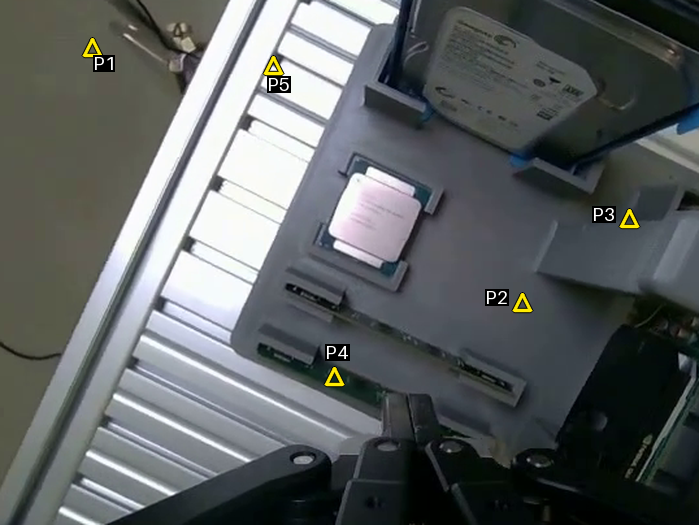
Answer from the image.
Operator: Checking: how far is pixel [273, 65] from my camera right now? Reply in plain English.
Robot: It's roughly 0.302 m from the lens.
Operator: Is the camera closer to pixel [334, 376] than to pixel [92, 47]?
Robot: Yes.
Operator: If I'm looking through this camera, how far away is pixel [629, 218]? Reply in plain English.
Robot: Roughly 0.286 m.
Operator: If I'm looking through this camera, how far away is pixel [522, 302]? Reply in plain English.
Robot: Depth: 0.293 m.
